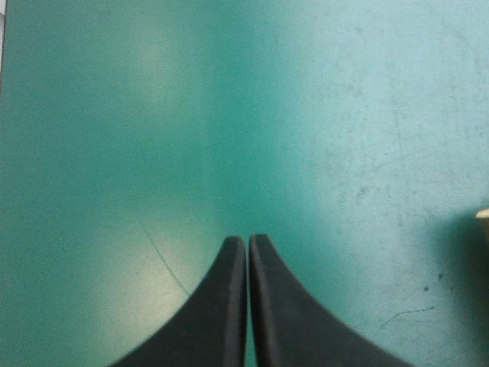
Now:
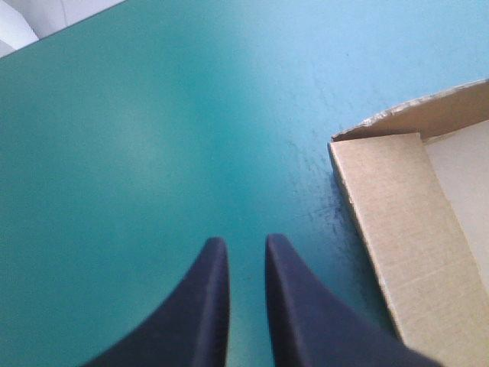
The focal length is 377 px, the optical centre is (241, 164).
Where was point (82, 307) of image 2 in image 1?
[151, 183]
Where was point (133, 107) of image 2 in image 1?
out of view
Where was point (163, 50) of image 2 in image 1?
out of view
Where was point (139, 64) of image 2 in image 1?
out of view
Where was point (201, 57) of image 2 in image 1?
out of view
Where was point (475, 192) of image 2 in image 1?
out of view
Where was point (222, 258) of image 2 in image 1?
on the gripper
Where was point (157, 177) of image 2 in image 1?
[283, 49]
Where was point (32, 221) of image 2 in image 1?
[104, 64]
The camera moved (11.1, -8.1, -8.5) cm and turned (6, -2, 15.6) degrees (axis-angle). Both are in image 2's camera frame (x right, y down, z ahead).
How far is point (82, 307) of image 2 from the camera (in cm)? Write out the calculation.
In image 1: (151, 183)
Lens distortion: small
Corrected for the turn = (151, 183) rotated by (-6, 2, -15.6) degrees = (177, 244)
Parallax in x = 177 - 82 = 95 px
Pixels from centre = 177 - 241 = -64 px
Depth = (focal length * move right - pixels from centre * move ahead) / parallax = (377 * 11.1 - (-64) * (-8.5)) / 95 = (4184.7 - 544) / 95 = 3640.7 / 95 = 38.3 cm
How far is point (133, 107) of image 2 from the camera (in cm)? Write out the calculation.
In image 1: out of view, so can't triangulate
Depth by eye: about 42.2 cm
